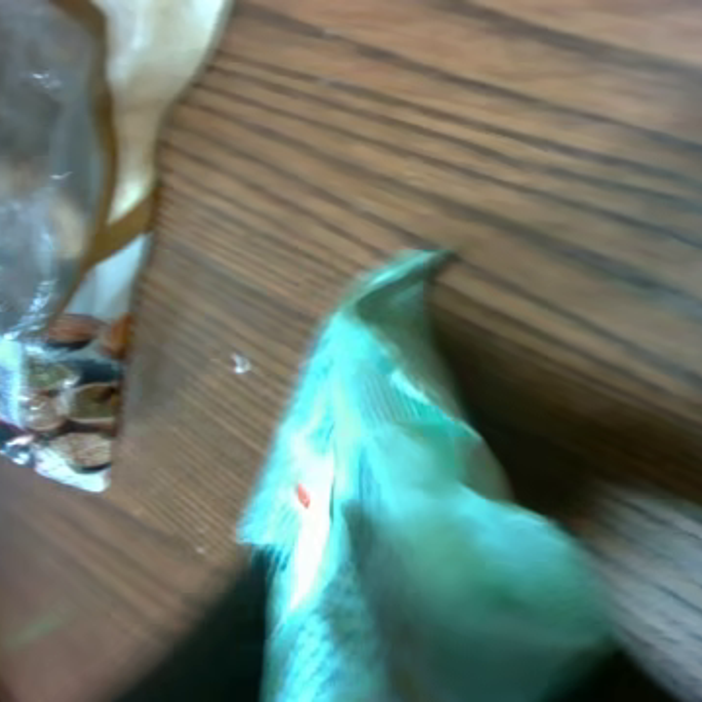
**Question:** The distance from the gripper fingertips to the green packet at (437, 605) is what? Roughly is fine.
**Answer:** 1 in.

